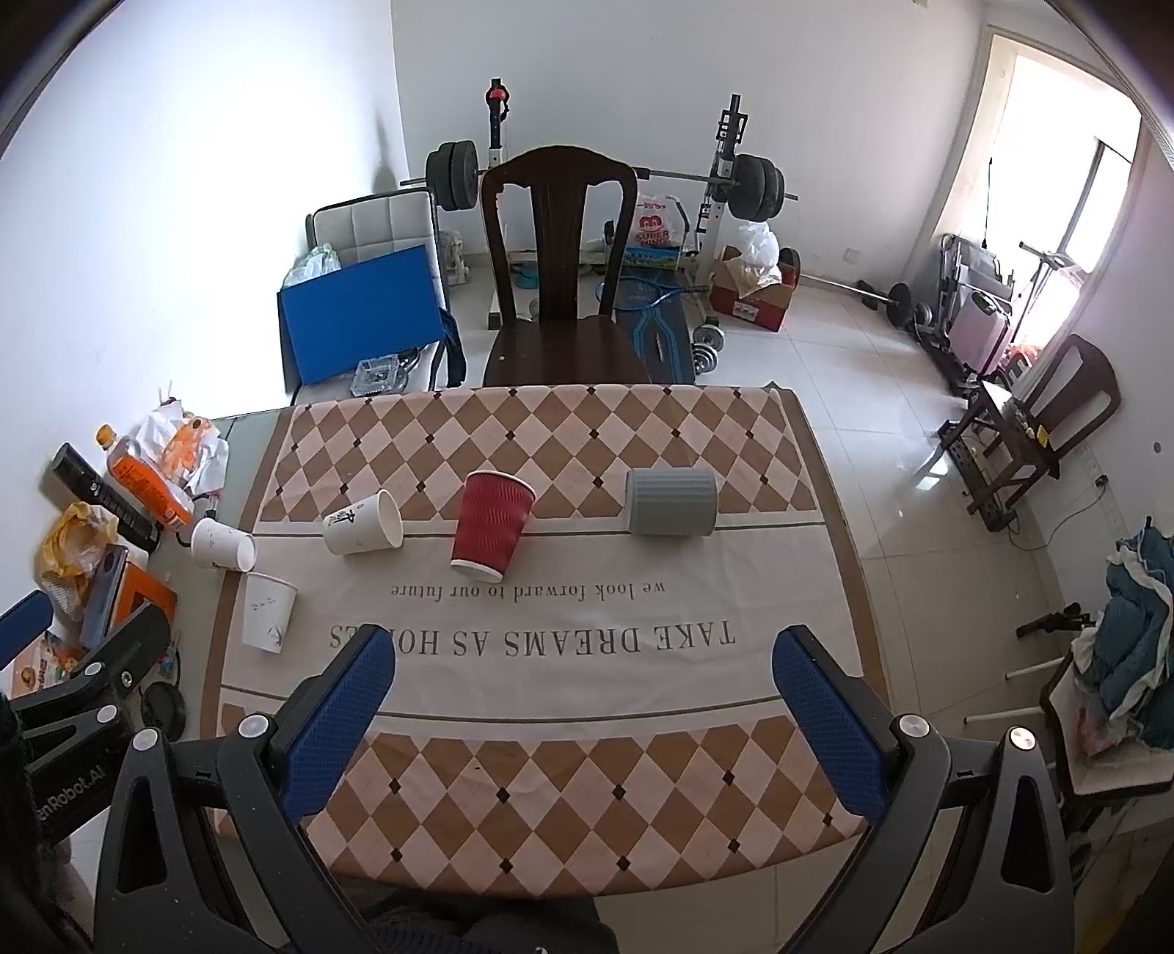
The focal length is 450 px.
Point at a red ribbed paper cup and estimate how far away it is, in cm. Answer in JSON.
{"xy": [491, 530], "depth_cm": 48.1}
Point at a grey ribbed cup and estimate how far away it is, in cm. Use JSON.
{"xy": [671, 503], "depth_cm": 50.0}
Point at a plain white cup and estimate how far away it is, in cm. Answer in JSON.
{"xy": [222, 545], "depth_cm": 45.9}
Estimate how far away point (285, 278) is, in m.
0.94
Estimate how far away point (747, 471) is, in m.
0.62
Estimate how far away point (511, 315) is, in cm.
128.6
